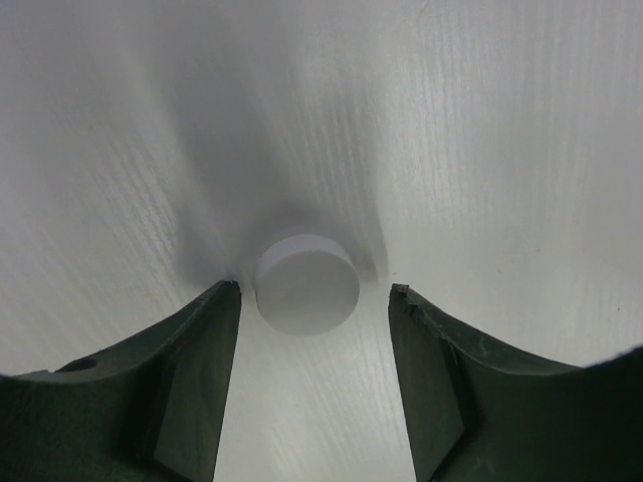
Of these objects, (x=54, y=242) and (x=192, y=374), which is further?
(x=54, y=242)

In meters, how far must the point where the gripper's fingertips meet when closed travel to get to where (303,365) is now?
0.044

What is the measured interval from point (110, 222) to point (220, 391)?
0.221ft

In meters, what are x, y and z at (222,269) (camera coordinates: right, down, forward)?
(-0.037, 0.010, 0.147)

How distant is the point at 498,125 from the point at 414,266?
0.201 feet

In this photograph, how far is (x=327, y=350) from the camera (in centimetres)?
17.3

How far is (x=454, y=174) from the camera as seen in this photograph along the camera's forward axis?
145 millimetres

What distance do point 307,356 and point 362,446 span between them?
7.1cm

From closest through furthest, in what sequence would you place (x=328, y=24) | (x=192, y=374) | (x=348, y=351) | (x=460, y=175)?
(x=192, y=374), (x=328, y=24), (x=460, y=175), (x=348, y=351)

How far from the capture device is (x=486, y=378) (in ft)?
0.216

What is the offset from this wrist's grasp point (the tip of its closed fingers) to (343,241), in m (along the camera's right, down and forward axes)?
(0.011, -0.019, 0.001)

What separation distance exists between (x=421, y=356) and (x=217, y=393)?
0.061 metres

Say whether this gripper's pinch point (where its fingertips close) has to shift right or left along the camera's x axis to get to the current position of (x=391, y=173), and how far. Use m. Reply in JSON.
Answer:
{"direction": "right", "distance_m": 0.028}

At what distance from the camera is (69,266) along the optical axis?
13.7 centimetres

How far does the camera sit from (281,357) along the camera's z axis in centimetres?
17.0

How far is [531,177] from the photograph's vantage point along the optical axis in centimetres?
15.1

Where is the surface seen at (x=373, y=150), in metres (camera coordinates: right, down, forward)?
(0.018, -0.032, 0.136)

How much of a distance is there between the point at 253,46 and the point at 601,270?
17.5 centimetres

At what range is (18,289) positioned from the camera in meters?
0.138

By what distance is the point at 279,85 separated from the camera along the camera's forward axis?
4.82 inches

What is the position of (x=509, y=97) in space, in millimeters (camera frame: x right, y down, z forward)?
(65, -51, 136)

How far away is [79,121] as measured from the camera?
0.117 meters

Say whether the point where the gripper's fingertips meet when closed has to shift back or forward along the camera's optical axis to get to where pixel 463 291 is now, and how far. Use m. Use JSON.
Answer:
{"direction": "forward", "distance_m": 0.021}

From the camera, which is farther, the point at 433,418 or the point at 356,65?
the point at 356,65

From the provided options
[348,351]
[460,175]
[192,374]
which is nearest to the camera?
[192,374]

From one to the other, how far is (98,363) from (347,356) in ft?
0.391
